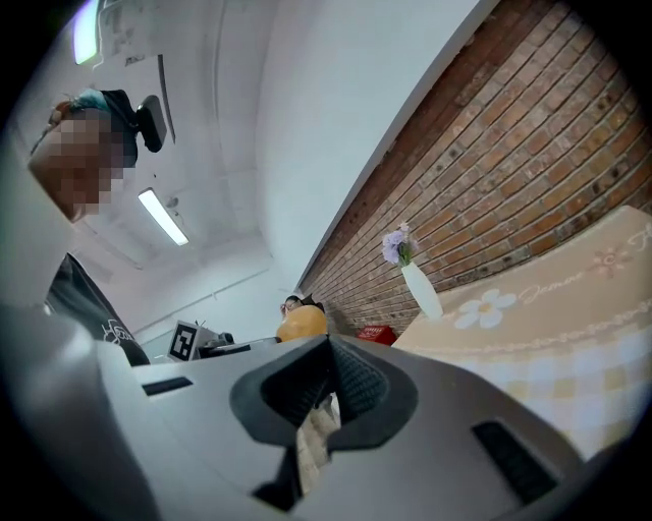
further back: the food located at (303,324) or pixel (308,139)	pixel (308,139)
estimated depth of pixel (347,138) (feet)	2.2
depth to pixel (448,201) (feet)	1.8
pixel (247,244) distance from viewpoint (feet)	11.0
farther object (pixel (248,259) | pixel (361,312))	pixel (248,259)
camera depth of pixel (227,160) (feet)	5.6
